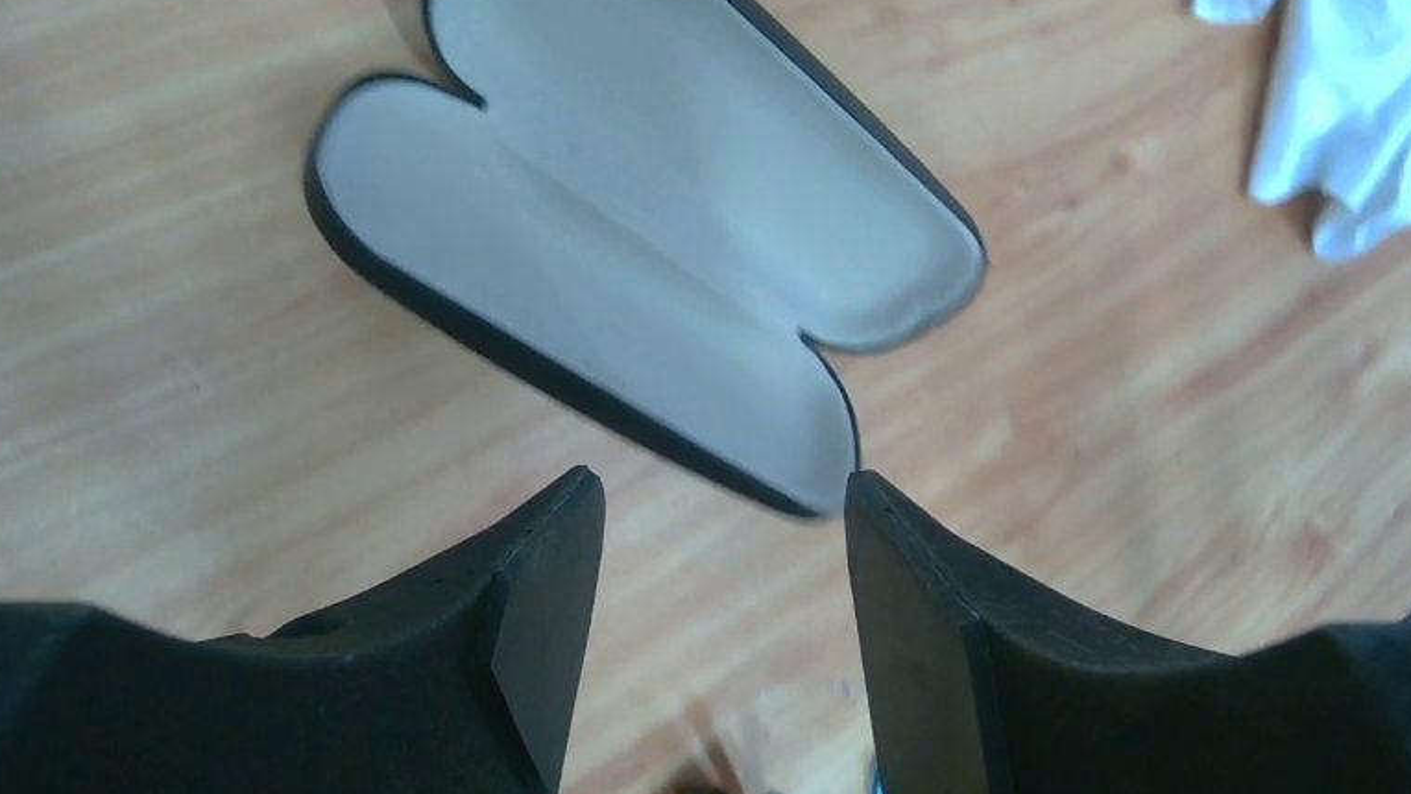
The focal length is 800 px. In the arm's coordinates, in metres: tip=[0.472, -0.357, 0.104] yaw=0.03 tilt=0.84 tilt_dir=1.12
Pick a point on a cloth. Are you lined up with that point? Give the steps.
Cloth: at (1376, 130)
Spot straight below the gripper: (589, 404)
Error right in the picture ≈ 0.322 m
Error up in the picture ≈ 0.097 m
Picture right, in the arm's axes = (cos(yaw), sin(yaw)) = (cos(0.03), sin(0.03)) = (1.000, 0.030)
Picture up, in the arm's axes = (-sin(yaw), cos(yaw)) = (-0.030, 1.000)
Move = error right × picture right + error up × picture up = 0.322 × (1.000, 0.030) + 0.097 × (-0.030, 1.000) = (0.319, 0.107) m
New position = tip + move = (0.472, -0.357) + (0.319, 0.107) = (0.791, -0.250) m
Distance to move = √(0.319² + 0.107²) = 0.336 m
Lined up (within 0.02 m)? 0.336 ≥ 0.02, so no
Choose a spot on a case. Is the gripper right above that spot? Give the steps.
Case: at (649, 215)
Spot straight below the gripper: (589, 404)
Error right in the picture ≈ 0.018 m
Error up in the picture ≈ 0.051 m
Picture right, in the arm's axes = (cos(yaw), sin(yaw)) = (cos(0.03), sin(0.03)) = (1.000, 0.030)
Picture up, in the arm's axes = (-sin(yaw), cos(yaw)) = (-0.030, 1.000)
Move = error right × picture right + error up × picture up = 0.018 × (1.000, 0.030) + 0.051 × (-0.030, 1.000) = (0.016, 0.052) m
New position = tip + move = (0.472, -0.357) + (0.016, 0.052) = (0.488, -0.305) m
Distance to move = √(0.016² + 0.052²) = 0.054 m
Lined up (within 0.02 m)? 0.054 ≥ 0.02, so no
